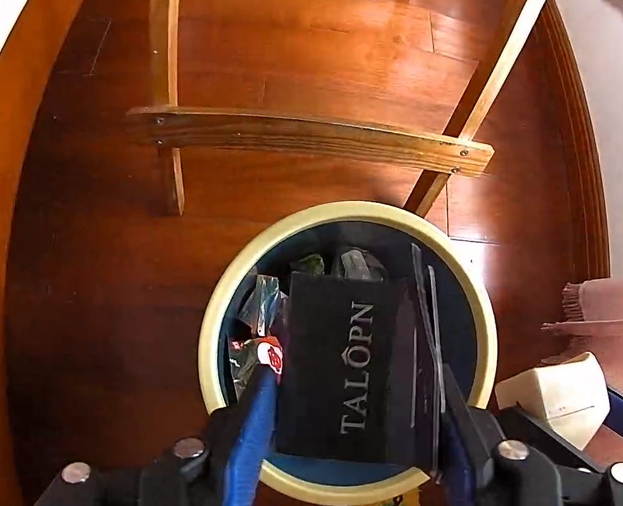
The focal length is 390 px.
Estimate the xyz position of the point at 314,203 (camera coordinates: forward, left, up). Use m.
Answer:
(0.545, -0.004, 0.070)

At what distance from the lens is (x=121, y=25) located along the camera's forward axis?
52.9 centimetres

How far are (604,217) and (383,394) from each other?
68.3 centimetres

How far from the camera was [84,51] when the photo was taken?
51.0cm

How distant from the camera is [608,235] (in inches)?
21.66

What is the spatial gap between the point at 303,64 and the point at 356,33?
0.126 meters

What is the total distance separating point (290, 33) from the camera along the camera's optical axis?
58.6 cm

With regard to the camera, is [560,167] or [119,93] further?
[560,167]

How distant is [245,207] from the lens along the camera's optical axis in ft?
1.724

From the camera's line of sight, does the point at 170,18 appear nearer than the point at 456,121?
Yes

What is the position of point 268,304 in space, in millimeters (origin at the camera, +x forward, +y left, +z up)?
(372, 41, -49)

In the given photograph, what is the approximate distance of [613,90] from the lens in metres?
0.523

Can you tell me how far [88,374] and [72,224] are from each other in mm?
206

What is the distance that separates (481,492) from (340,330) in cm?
6.2

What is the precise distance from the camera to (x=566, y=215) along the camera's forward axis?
64.0 cm

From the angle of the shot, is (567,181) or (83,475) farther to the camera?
(567,181)

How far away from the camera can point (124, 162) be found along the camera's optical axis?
501 mm

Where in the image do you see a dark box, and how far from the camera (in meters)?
(347, 374), 0.108 meters
